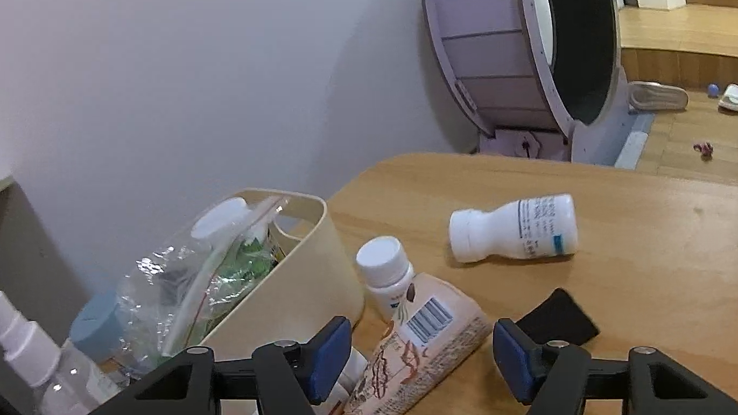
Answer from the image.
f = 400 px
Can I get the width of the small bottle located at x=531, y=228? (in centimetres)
About 3.1 cm

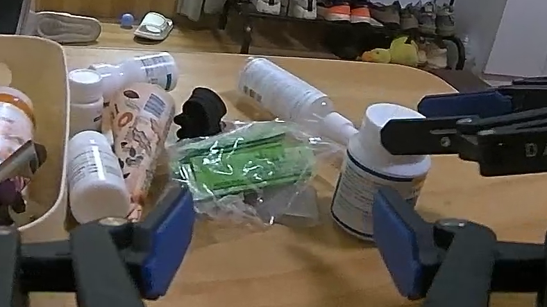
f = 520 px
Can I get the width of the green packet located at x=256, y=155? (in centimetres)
About 3.9 cm

